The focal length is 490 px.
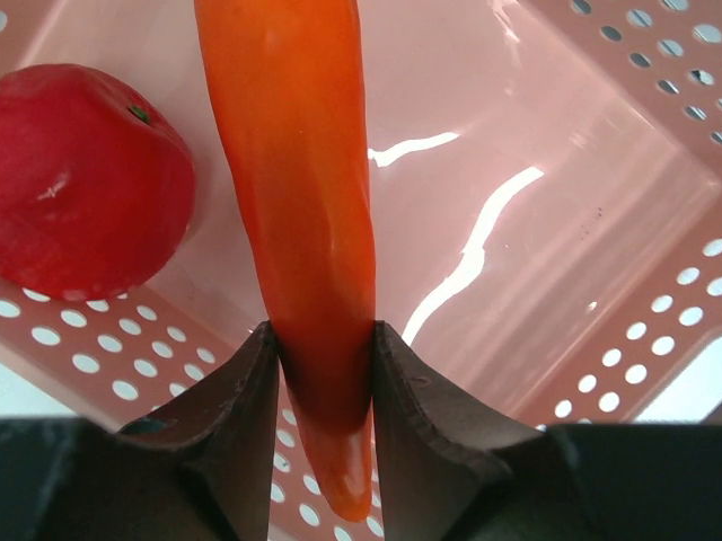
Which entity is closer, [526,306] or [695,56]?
[695,56]

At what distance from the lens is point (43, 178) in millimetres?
130

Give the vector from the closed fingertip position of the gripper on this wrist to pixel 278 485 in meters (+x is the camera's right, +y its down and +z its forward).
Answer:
(-0.016, 0.055, 0.016)

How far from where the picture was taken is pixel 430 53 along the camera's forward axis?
199 mm

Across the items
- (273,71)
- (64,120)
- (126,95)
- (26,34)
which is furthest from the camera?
(26,34)

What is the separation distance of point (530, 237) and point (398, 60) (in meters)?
0.094

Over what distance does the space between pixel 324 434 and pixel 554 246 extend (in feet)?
0.451

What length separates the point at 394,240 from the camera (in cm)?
21.4

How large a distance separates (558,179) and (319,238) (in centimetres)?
13.9

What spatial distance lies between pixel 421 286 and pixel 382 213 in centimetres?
3.7

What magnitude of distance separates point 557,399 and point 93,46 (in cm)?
24.6

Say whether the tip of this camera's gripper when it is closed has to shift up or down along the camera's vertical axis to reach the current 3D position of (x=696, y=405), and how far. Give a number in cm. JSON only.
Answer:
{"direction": "down", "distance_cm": 2.6}

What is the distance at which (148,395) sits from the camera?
0.513ft

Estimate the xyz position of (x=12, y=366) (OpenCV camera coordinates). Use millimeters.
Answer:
(-102, 28, 134)

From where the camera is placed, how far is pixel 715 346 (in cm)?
17.7

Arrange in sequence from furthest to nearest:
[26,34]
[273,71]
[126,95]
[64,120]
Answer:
[26,34] > [126,95] > [64,120] > [273,71]

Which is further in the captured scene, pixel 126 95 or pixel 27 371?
pixel 126 95

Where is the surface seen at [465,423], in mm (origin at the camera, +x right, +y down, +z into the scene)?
(16, 23, 76)

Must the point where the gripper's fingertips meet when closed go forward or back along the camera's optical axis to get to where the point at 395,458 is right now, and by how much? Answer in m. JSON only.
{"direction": "back", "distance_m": 0.049}

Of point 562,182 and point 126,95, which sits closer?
point 126,95

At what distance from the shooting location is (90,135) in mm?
135

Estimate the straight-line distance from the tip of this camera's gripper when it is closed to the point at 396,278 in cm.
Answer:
7.6

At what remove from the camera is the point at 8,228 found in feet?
0.437

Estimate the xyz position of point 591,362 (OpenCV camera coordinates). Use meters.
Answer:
(0.099, 0.040, 0.217)

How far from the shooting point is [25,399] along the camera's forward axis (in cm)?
22.5

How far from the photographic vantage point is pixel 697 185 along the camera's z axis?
0.219m

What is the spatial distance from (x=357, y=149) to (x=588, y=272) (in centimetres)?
15.1
